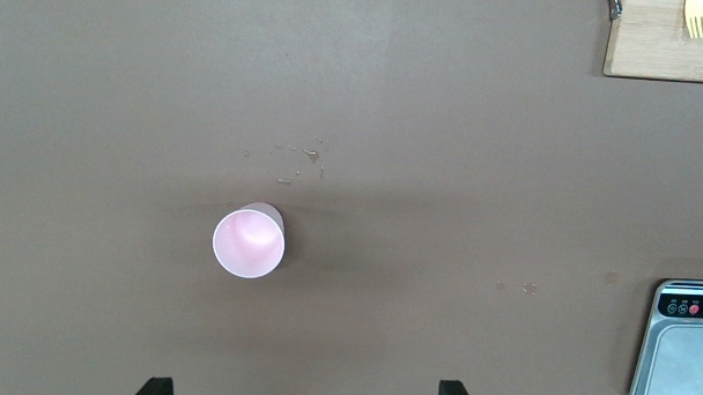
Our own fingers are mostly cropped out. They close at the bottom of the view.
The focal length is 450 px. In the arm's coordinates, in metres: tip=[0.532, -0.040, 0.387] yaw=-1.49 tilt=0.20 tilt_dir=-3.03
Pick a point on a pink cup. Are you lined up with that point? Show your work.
Pink cup: pixel (249, 236)
Spot straight below the gripper: (325, 177)
Error right in the image ~ -0.096 m
Error up in the image ~ -0.068 m
Image right, in the arm's axes = (cos(yaw), sin(yaw)) = (cos(-1.49), sin(-1.49)) = (0.081, -0.997)
Image up, in the arm's axes = (-sin(yaw), cos(yaw)) = (0.997, 0.081)
Move = error right * image right + error up * image up = -0.096 * (0.081, -0.997) + (-0.068) * (0.997, 0.081) = (-0.076, 0.090) m
Target = tip + move = (0.532, -0.040) + (-0.076, 0.090) = (0.456, 0.050) m
Distance to move = sqrt((-0.076)**2 + 0.090**2) = 0.118 m
Lined up (within 0.02 m)? 0.118 >= 0.02, so no
